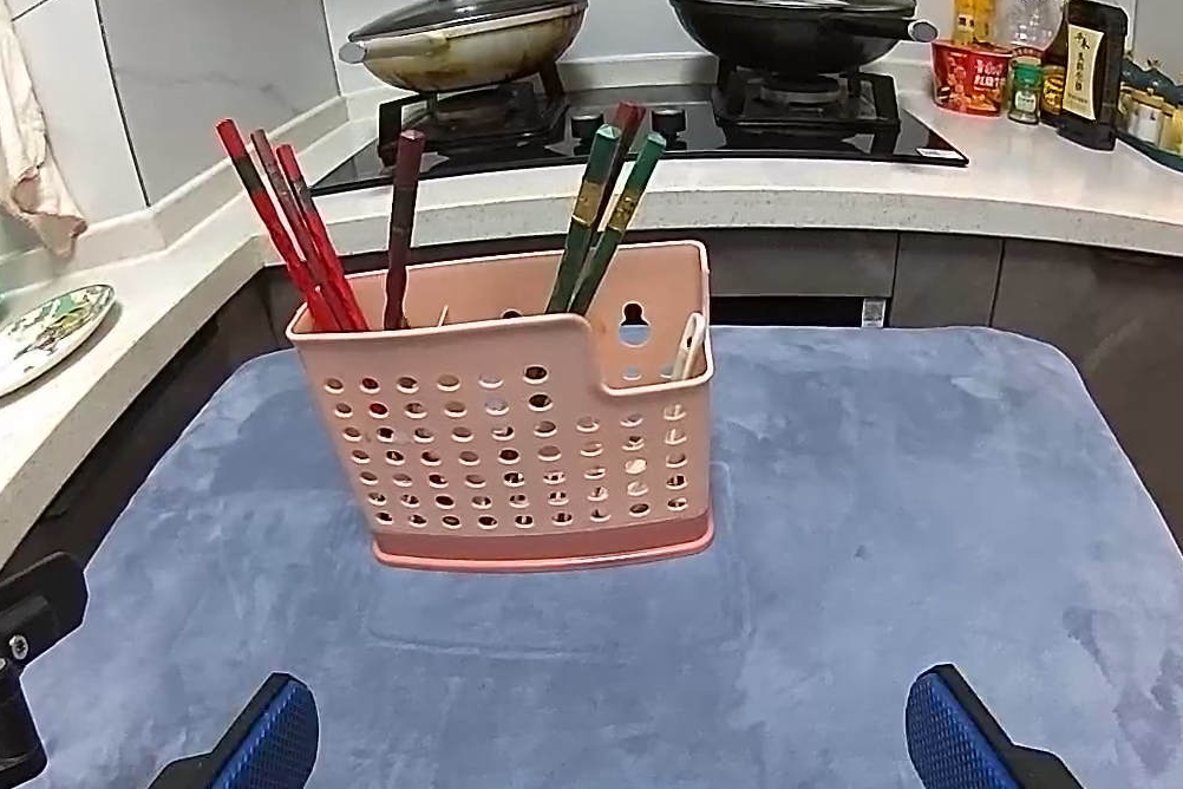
A box must be placed so both the red chopstick seen at (304, 282) and the green-handled utensil seen at (652, 144) are to its left in the image. Which one should it sit just beside, the red chopstick seen at (304, 282) or the green-handled utensil seen at (652, 144)?
=> The green-handled utensil
If this photo were mirrored horizontally, would the green-handled utensil seen at (652, 144) appear to the right or left of the red chopstick seen at (304, 282)?
=> Left
In a top-to-bottom list of what's in the photo, would the red chopstick seen at (304, 282) be placed after the green-handled utensil seen at (652, 144)?
=> Yes
